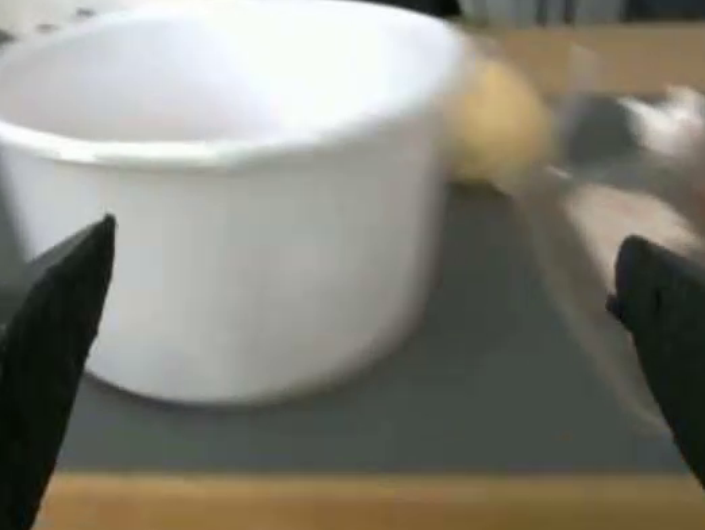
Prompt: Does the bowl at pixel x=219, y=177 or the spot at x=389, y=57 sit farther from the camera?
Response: spot at x=389, y=57

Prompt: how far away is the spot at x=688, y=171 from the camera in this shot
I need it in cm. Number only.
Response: 43.4

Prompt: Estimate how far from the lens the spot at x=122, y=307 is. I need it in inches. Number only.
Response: 9.4

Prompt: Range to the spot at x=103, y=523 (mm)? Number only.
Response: 241

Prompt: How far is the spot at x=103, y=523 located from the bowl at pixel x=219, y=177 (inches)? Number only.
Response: 4.4

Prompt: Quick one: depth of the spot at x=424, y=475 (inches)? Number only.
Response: 9.4

